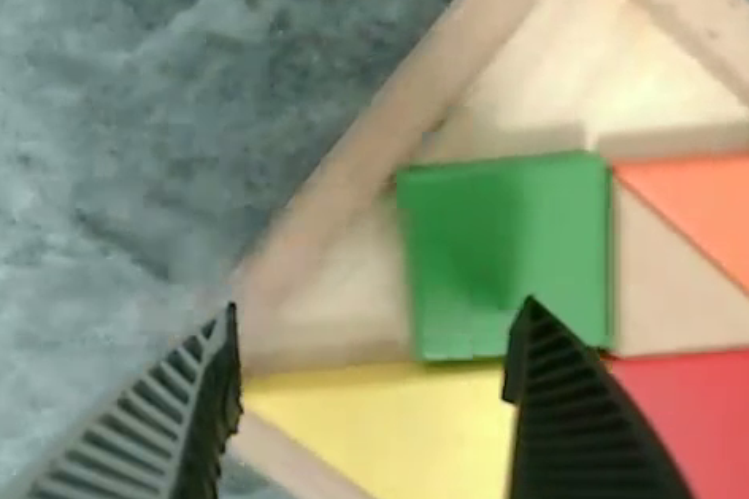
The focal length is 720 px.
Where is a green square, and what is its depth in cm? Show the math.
Location: (503, 250)
Opposite edges: (406, 266), (613, 247)
Size in the image = √((613 - 406)² + (266 - 247)²) = 208 px
True size ≈ 3.4 cm
Distance = focal length × true size / size in the image = 720 × 3.4 / 208 = 11.8 cm
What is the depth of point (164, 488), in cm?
8.5
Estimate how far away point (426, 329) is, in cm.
12.5
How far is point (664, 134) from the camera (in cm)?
12.0
